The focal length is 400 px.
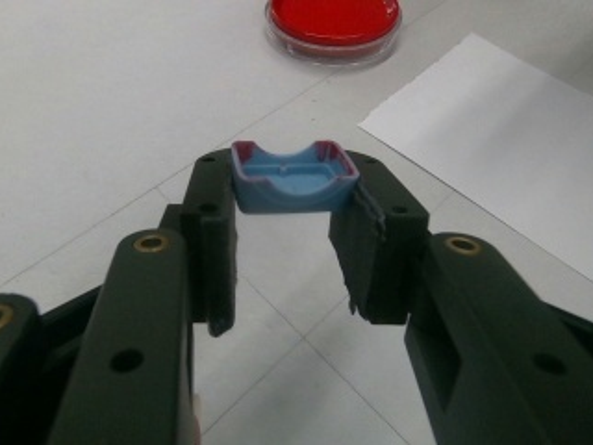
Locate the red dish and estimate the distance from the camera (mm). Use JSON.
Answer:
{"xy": [332, 23], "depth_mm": 232}

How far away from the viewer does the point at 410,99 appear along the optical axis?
217 millimetres

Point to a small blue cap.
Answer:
(291, 175)

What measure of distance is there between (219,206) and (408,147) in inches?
5.55

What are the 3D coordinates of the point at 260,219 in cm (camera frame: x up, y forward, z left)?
(0.1, 16.9, 1.6)

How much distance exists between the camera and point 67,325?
6.5cm

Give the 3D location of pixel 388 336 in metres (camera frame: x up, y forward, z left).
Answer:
(-0.040, 0.145, -0.032)

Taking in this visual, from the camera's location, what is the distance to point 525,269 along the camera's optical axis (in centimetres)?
16.4

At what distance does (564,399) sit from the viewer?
0.047 m

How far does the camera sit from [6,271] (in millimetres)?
147

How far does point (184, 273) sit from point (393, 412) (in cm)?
9.7

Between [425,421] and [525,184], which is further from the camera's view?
[525,184]

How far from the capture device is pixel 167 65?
0.223 meters

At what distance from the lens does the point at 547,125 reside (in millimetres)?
210

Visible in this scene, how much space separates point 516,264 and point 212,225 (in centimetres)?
13.7

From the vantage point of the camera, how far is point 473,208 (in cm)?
17.9

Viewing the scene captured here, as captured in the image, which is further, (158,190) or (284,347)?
(158,190)

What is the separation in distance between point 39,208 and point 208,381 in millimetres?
106

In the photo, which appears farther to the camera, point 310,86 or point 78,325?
point 310,86
